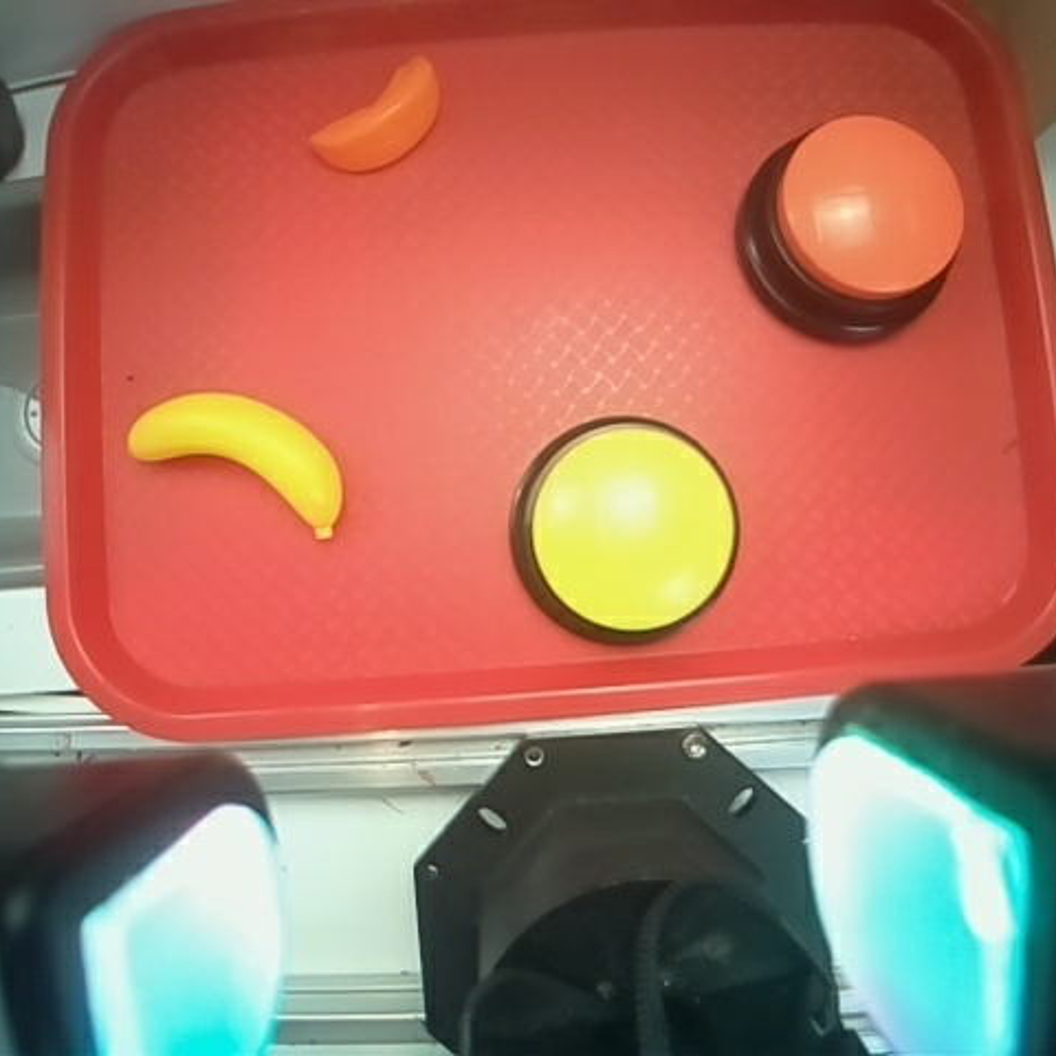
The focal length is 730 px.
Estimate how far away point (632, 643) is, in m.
0.287
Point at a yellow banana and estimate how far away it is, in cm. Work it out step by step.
Pixel: (243, 454)
Opposite edges: (150, 409), (342, 492)
Apparent size = sqrt((342 - 150)^2 + (492 - 409)^2) = 209 px
Physical size: about 8.1 cm
Depth = focal length * physical size / apparent size = 730 * 8.1 / 209 = 28.3 cm
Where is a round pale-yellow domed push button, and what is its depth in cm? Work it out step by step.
Pixel: (625, 522)
Opposite edges: (513, 530), (738, 530)
Apparent size = 738 - 513 = 225 px
Physical size: about 8.3 cm
Depth = focal length * physical size / apparent size = 730 * 8.3 / 225 = 26.9 cm
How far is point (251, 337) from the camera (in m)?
0.292
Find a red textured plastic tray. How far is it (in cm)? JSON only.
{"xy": [553, 289], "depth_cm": 29.6}
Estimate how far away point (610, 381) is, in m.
0.294
